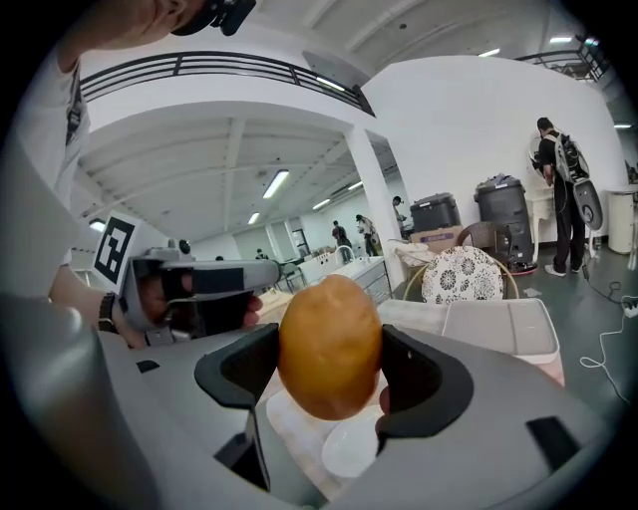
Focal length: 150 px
Give a pixel on the brown potato, and its distance along the optical axis in mm.
[329, 344], 67 millimeters
